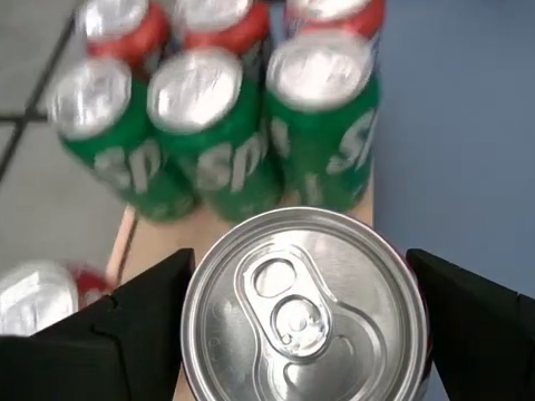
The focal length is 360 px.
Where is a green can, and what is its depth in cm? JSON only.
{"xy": [103, 124], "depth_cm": 19.9}
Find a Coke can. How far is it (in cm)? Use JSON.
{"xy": [305, 322], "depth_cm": 8.1}
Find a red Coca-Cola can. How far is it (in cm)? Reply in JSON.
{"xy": [226, 23], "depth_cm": 22.5}
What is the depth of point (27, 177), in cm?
154.7
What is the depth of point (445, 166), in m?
0.34
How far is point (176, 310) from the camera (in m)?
0.09
